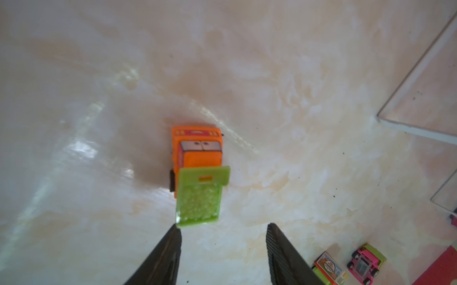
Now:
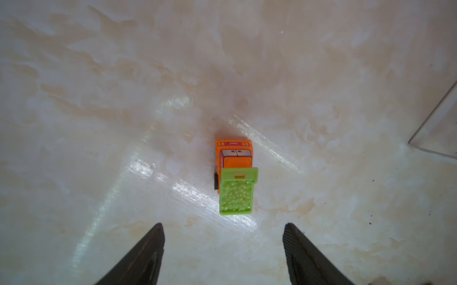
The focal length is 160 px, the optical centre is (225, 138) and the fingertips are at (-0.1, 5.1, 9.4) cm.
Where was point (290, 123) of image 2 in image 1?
[274, 78]
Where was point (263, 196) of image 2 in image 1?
[236, 171]
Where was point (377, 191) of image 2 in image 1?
[345, 164]
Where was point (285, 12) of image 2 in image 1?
out of view
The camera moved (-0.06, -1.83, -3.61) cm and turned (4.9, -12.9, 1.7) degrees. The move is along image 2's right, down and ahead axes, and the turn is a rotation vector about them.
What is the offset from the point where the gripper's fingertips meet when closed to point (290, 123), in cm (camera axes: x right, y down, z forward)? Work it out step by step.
In image 1: (274, 78)
Lens distortion: small
With the camera's turn undone = (274, 78) rotated by (-4.9, 12.9, -1.7) degrees = (313, 86)
Disparity in y = 86 − 123 = -37 px
Pixels from centre = 86 − 138 = -52 px
Depth = (focal length × move down − pixels from centre × move ahead) ÷ disparity = (160 × (-1.83) − (-52) × (-3.61)) ÷ (-37) = (-292.8 − 187.72) ÷ (-37) = -480.52 ÷ (-37) = 13.0 cm
Right of the camera = (x − centre x) × depth ÷ focal length = (290 − 225) × 13.0 ÷ 160 = 5.3 cm
Down from the camera = (y − centre y) × depth ÷ focal length = (123 − 138) × 13.0 ÷ 160 = -1.2 cm
From the fingertips = (right, down, depth) − fingertips = (5.3, -1.2, 13.0) − (-0.1, 5.1, 9.4) = (5.4, -6.3, 3.6) cm
Between the fingers? no
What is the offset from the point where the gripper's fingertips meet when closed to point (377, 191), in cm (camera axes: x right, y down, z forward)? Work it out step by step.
In image 1: (345, 164)
Lens distortion: small
With the camera's turn undone = (345, 164) rotated by (-4.9, 12.9, -1.7) degrees = (419, 181)
Disparity in x = 419 − 377 = 42 px
Pixels from centre = 419 − 225 = 194 px
Depth = (focal length × move right − pixels from centre × move ahead) ÷ disparity = (160 × (-0.06) − 194 × (-3.61)) ÷ 42 = (-9.6 − (-700.34)) ÷ 42 = 690.74 ÷ 42 = 16.4 cm
Right of the camera ≈ 15.7 cm
Down from the camera ≈ 5.1 cm
From the fingertips = (right, down, depth) − fingertips = (15.7, 5.1, 16.4) − (-0.1, 5.1, 9.4) = (15.8, 0.0, 7.0) cm
Between the fingers? no
